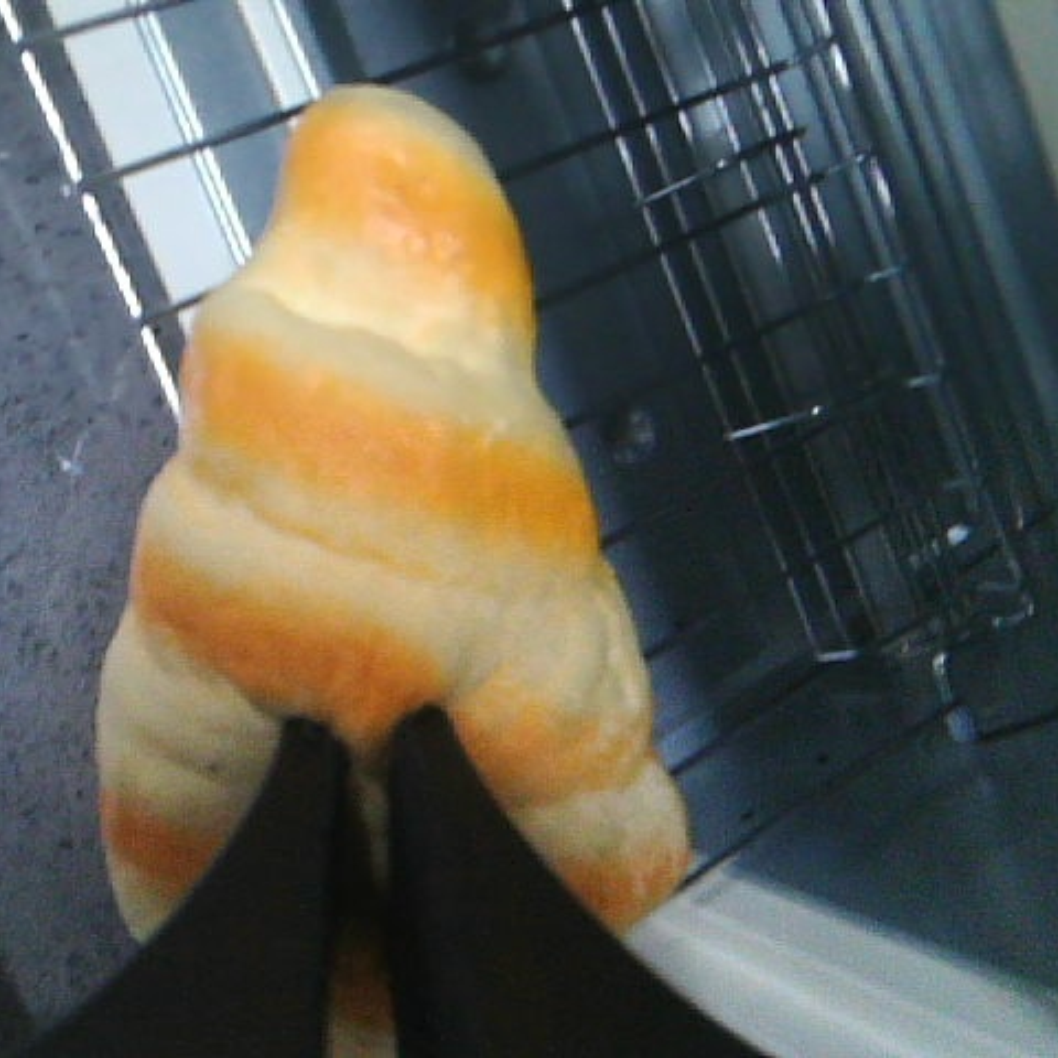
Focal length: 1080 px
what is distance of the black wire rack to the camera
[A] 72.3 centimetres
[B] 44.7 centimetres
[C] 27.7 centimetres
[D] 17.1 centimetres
[C] 27.7 centimetres
